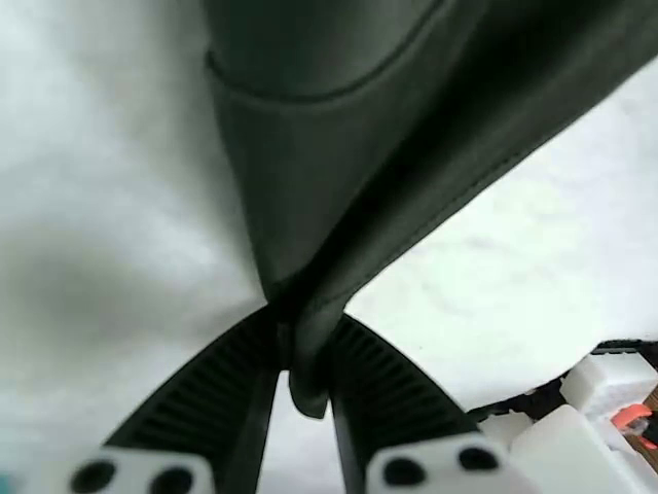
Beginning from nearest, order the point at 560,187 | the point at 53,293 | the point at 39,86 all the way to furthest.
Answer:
the point at 39,86, the point at 53,293, the point at 560,187

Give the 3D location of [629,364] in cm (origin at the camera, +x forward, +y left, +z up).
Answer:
(22.9, -14.8, -5.8)

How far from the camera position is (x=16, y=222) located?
0.291 ft

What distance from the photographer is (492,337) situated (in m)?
0.18

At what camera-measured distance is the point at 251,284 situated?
12.0 cm

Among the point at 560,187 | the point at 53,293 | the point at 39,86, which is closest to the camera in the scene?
the point at 39,86

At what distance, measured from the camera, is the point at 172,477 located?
0.07 meters

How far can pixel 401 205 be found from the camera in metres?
0.10

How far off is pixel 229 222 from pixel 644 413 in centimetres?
25.2

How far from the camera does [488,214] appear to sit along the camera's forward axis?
0.13 metres

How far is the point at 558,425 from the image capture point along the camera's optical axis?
0.21 metres

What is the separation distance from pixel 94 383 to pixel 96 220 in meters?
0.06

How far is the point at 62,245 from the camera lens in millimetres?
95

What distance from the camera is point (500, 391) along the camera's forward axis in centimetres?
21.7

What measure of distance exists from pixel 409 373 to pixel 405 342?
6.3cm

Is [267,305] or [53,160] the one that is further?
[267,305]

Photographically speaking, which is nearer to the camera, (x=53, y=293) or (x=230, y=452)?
(x=230, y=452)

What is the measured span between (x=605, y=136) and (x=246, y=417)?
0.12 meters

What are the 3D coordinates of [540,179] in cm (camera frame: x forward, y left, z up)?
(12.8, -5.8, 1.8)

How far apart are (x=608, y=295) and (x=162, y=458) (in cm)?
17.9

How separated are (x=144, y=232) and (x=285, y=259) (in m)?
0.03

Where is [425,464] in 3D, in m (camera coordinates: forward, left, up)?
(0.074, -0.015, -0.034)

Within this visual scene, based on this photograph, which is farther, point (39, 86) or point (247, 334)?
point (247, 334)
